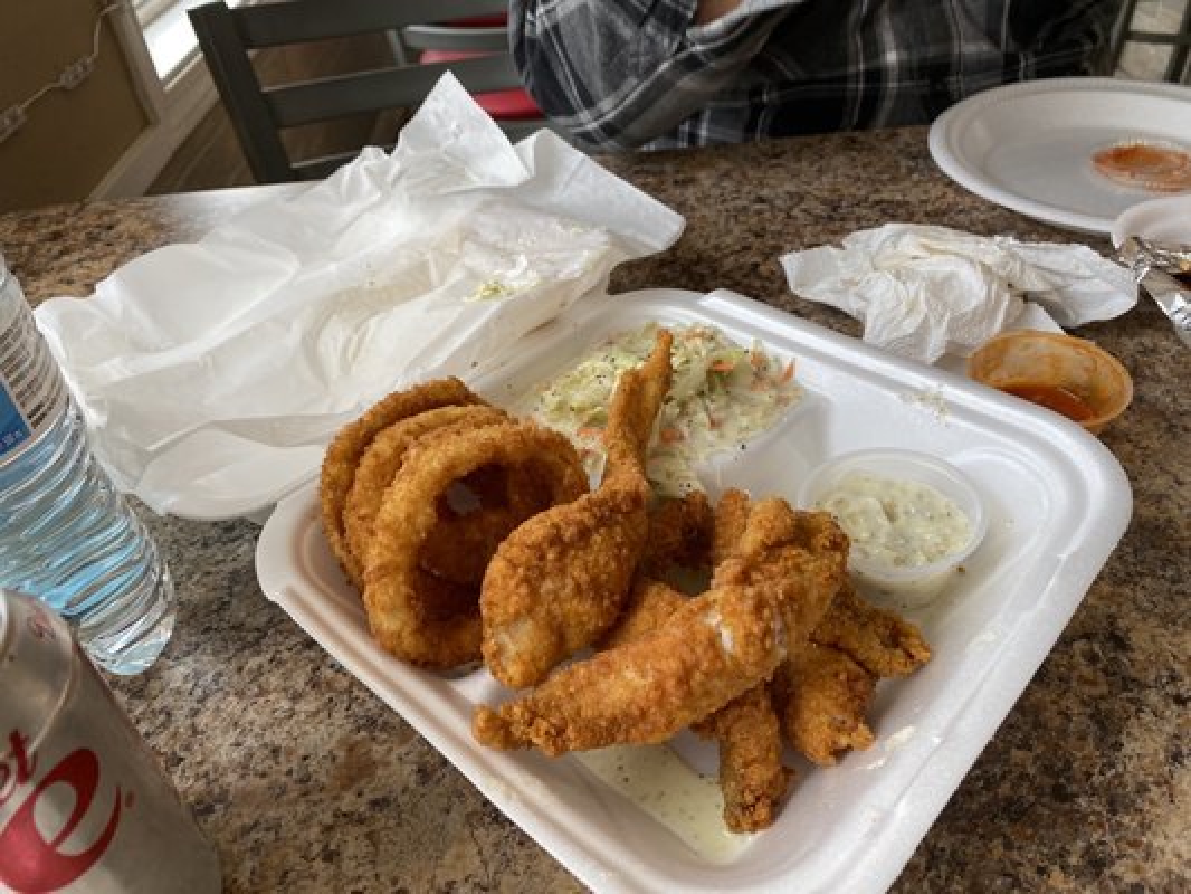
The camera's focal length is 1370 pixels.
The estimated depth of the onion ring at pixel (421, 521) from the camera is 44.4 cm.
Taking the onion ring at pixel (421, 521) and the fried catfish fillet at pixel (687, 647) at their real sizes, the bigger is the fried catfish fillet.
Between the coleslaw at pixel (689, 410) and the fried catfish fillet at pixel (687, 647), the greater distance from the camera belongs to the coleslaw.
